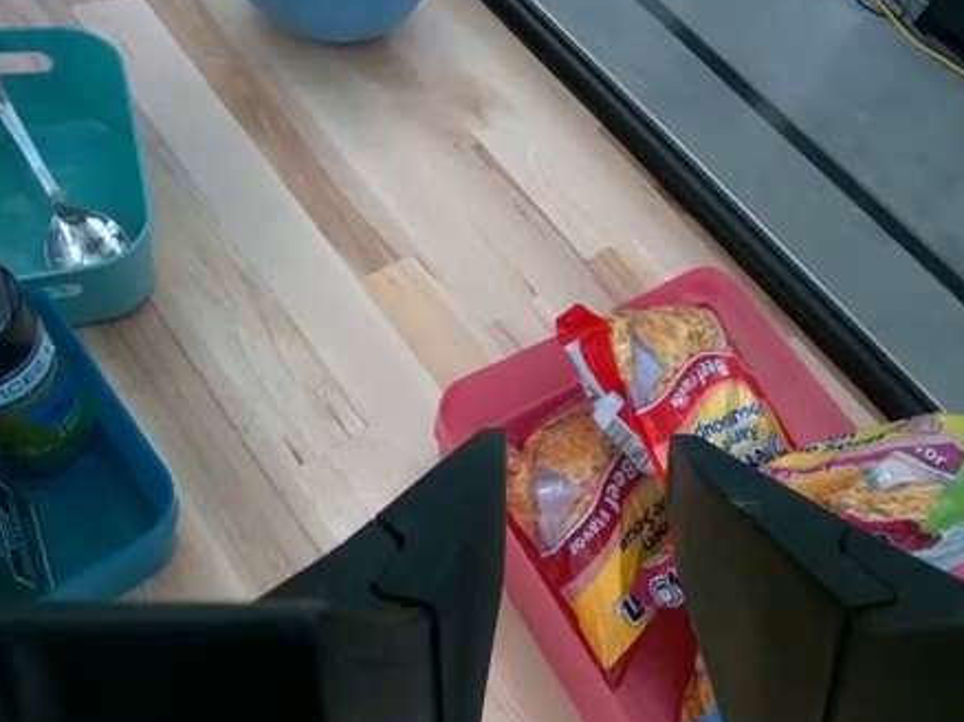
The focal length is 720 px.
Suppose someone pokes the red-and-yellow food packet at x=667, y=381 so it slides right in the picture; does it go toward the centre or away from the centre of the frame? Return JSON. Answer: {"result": "away from the centre"}
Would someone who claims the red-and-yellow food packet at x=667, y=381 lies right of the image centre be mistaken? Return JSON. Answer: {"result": "no"}
